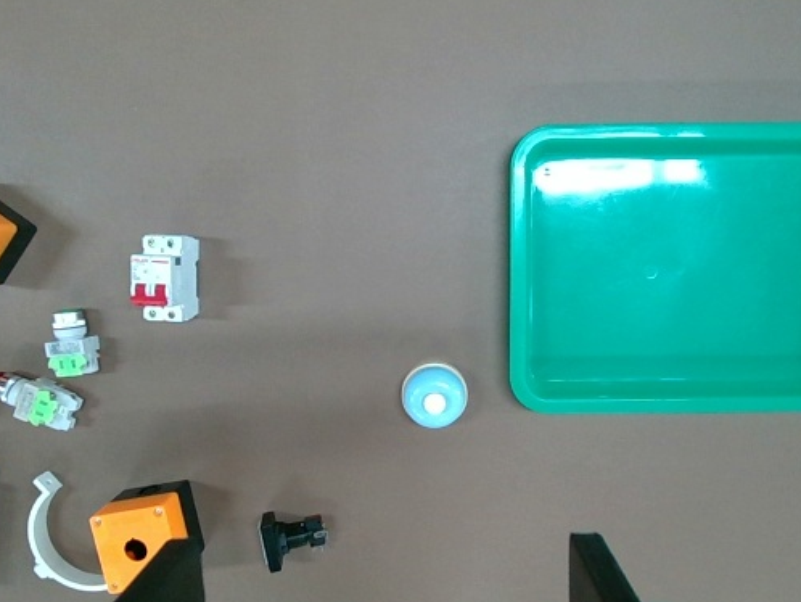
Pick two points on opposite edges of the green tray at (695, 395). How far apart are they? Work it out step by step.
Physical size: about 26.4 cm
Opposite edges: (695, 124), (695, 411)
Size in pixels = 411 - 124 = 287 px
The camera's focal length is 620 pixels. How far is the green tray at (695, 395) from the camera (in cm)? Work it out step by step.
Distance = focal length * physical size / size in pixels = 620 * 26.4 / 287 = 57.0 cm
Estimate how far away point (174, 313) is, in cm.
56.4
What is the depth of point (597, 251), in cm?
59.4
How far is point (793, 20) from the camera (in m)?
0.563
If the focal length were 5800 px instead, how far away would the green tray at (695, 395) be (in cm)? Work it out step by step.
Distance = focal length * physical size / size in pixels = 5800 * 26.4 / 287 = 533.5 cm
